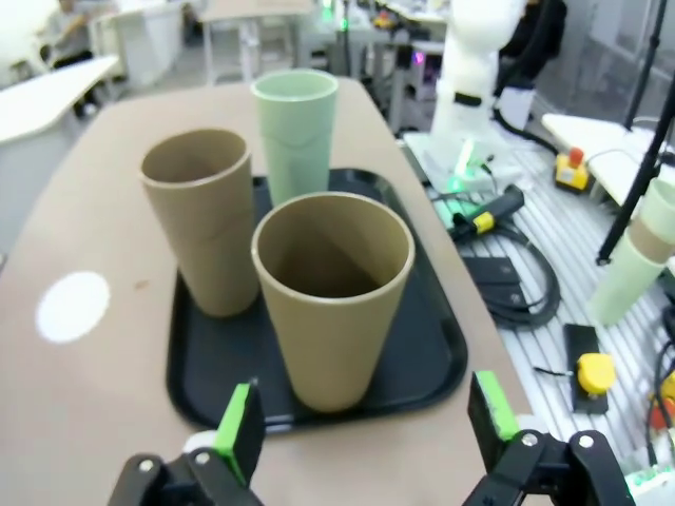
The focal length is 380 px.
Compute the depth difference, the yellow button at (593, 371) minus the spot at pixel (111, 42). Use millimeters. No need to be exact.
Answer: -2187
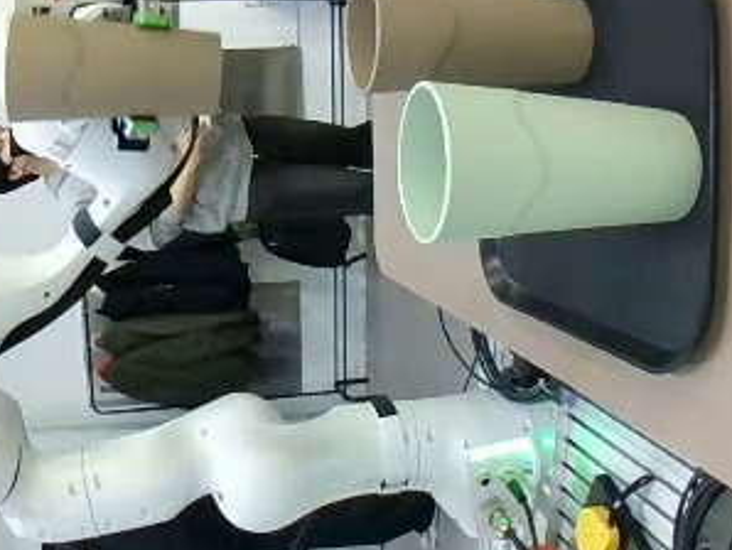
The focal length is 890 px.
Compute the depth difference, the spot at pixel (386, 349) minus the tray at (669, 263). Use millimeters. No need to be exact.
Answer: 3862
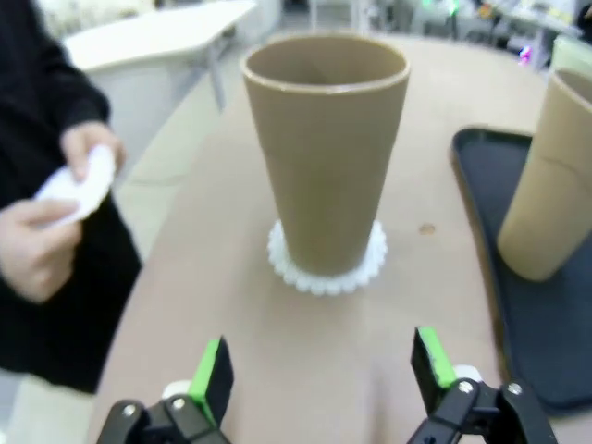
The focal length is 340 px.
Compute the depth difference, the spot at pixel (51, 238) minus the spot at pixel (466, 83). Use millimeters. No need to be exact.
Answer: -272
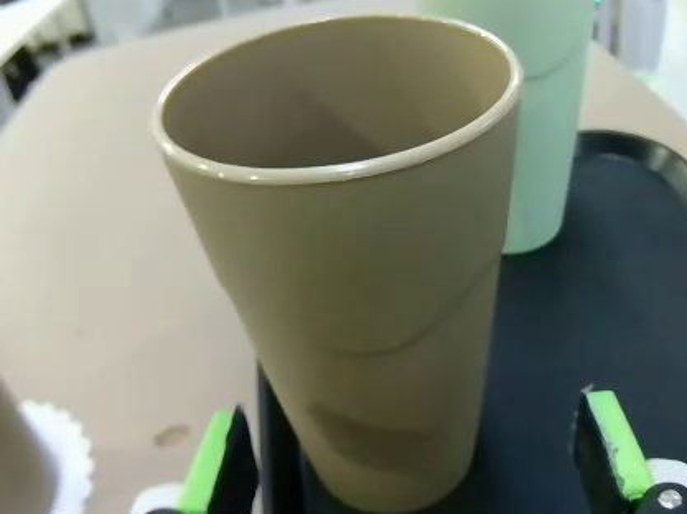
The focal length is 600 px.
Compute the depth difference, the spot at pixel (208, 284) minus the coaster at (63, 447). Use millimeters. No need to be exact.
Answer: 74
